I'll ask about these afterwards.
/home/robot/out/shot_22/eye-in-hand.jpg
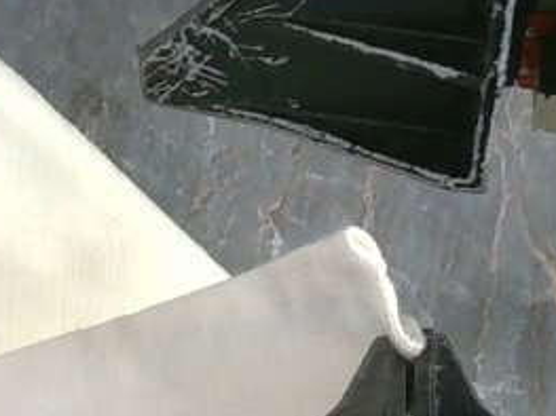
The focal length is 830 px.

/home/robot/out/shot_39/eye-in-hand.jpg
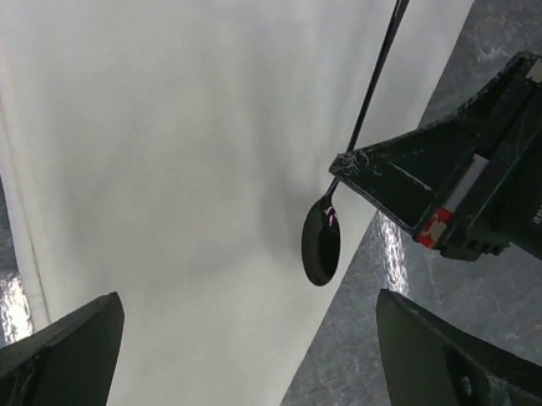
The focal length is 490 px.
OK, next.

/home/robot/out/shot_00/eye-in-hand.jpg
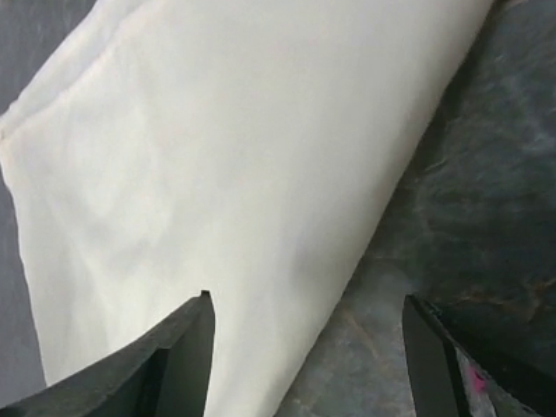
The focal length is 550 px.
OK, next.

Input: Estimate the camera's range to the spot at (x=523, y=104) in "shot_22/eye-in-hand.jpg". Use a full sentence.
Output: From where the picture was taken, the spot at (x=523, y=104) in "shot_22/eye-in-hand.jpg" is about 39.2 cm away.
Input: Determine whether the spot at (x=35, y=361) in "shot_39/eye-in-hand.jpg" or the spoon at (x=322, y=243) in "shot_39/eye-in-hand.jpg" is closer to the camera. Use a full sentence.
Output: Depth-wise, of the spot at (x=35, y=361) in "shot_39/eye-in-hand.jpg" and the spoon at (x=322, y=243) in "shot_39/eye-in-hand.jpg", the nearer is the spot at (x=35, y=361) in "shot_39/eye-in-hand.jpg".
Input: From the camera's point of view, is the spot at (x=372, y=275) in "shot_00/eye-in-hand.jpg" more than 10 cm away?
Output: yes
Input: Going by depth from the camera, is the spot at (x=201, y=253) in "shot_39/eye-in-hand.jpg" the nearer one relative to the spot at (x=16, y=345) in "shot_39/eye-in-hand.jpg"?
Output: no
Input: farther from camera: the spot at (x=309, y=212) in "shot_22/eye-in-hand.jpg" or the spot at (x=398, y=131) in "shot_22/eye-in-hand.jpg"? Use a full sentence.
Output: Of the spot at (x=309, y=212) in "shot_22/eye-in-hand.jpg" and the spot at (x=398, y=131) in "shot_22/eye-in-hand.jpg", the one farther from the camera is the spot at (x=309, y=212) in "shot_22/eye-in-hand.jpg".
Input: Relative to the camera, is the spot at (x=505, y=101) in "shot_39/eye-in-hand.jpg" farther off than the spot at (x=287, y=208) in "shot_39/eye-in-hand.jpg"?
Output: no
